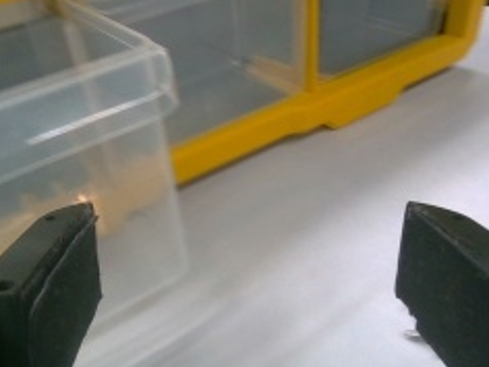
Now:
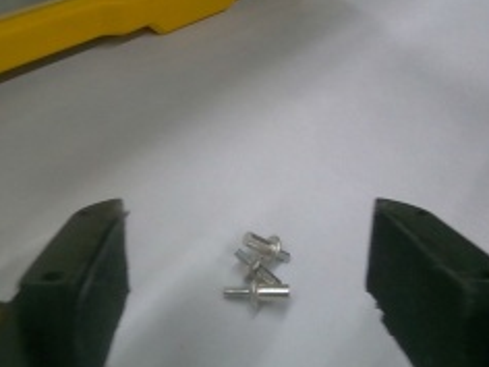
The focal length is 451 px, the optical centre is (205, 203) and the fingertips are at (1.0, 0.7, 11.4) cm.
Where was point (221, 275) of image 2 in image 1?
[401, 321]
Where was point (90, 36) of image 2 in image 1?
[277, 136]
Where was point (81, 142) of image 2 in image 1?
[275, 215]
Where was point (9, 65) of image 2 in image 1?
[218, 162]
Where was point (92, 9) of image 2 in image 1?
[279, 116]
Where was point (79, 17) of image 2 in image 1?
[271, 122]
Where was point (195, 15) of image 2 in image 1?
[364, 111]
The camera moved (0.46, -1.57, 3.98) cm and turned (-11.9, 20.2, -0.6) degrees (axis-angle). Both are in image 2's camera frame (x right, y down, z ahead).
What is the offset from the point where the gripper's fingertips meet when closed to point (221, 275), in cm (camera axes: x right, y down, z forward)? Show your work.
Same point in image 1: (401, 321)
Lens distortion: small
With the camera's turn undone = (401, 321) rotated by (11.9, -20.2, 0.6) degrees = (227, 220)
Parallax in y = 220 - 275 = -55 px
Pixels from centre = 220 - 203 = 17 px
Depth = (focal length × move down - pixels from centre × move ahead) / parallax = (451 × (-1.57) - 17 × 3.98) / (-55) = (-708.07 - 67.66) / (-55) = -775.73 / (-55) = 14.1 cm
Right of the camera = (x - centre x) × depth / focal length = (221 - 205) × 14.1 / 451 = 0.5 cm
Down from the camera = (y - centre y) × depth / focal length = (275 - 203) × 14.1 / 451 = 2.3 cm
Offset = (right, down, depth) - fingertips = (0.5, 2.3, 14.1) - (1.0, 0.7, 11.4) = (-0.5, 1.6, 2.7) cm
Is that point where the fingertips would close? no
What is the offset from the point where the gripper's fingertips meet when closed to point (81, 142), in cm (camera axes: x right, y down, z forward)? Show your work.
Same point in image 1: (275, 215)
Lens distortion: small
With the camera's turn undone = (275, 215) rotated by (11.9, -20.2, 0.6) degrees = (114, 119)
Parallax in x = 114 - 81 = 33 px
Pixels from centre = 114 - 205 = -91 px
Depth = (focal length × move right - pixels from centre × move ahead) / parallax = (451 × 0.46 - (-91) × 3.98) / 33 = (207.46 - (-362.18)) / 33 = 569.64 / 33 = 17.3 cm
Right of the camera = (x - centre x) × depth / focal length = (81 - 205) × 17.3 / 451 = -4.8 cm
Down from the camera = (y - centre y) × depth / focal length = (142 - 203) × 17.3 / 451 = -2.3 cm
Offset = (right, down, depth) - fingertips = (-4.8, -2.3, 17.3) - (1.0, 0.7, 11.4) = (-5.8, -3.0, 5.9) cm
Is that point where the fingertips would close? no
